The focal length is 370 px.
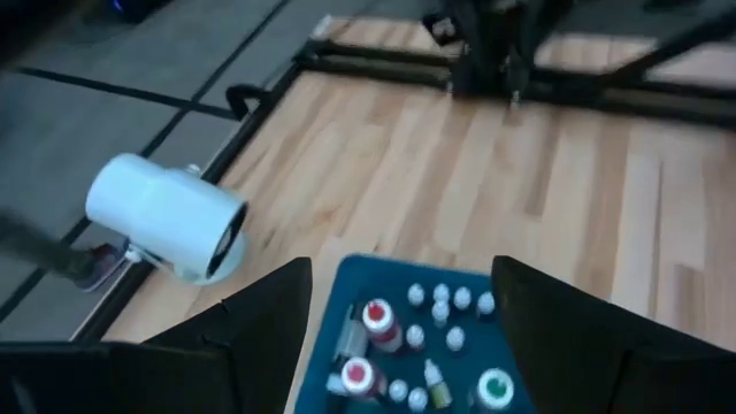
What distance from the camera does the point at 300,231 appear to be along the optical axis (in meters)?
0.55

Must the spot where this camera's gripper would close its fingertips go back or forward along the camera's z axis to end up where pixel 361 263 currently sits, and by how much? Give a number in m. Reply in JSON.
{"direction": "forward", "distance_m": 0.322}

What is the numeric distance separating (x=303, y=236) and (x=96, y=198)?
0.827 ft

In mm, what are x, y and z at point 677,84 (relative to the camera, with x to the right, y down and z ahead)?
(480, -198, 575)

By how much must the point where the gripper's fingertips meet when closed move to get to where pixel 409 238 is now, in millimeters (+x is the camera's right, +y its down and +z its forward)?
(44, 19, 405)

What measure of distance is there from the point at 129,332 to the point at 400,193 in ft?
1.38

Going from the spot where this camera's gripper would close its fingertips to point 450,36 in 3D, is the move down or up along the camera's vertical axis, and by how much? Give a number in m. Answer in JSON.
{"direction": "up", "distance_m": 0.219}

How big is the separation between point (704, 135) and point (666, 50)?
0.14 metres

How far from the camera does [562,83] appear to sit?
2.013ft

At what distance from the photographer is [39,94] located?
2.90m

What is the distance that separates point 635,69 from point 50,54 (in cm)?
438.3

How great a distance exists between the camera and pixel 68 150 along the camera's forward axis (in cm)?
244.0

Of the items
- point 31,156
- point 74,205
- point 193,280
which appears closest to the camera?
point 193,280

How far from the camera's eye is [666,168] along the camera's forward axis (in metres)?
0.52

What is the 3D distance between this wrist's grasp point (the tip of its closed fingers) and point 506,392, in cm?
25.6

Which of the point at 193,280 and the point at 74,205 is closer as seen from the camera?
the point at 193,280

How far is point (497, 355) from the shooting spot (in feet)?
1.34

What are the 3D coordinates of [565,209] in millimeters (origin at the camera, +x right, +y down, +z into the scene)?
(263, -2, 502)

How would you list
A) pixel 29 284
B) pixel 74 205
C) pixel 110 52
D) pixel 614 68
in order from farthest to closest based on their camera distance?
pixel 110 52 > pixel 74 205 > pixel 29 284 > pixel 614 68

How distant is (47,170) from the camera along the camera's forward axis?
2346mm

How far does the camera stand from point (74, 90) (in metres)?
2.87

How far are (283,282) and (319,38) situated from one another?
858 millimetres

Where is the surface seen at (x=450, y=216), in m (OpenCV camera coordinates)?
(0.112, 0.008, 0.524)

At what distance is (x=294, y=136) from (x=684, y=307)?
1.974ft

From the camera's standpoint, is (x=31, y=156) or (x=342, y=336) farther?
(x=31, y=156)

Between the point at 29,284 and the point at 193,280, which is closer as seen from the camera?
the point at 193,280

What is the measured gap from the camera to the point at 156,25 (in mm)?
3281
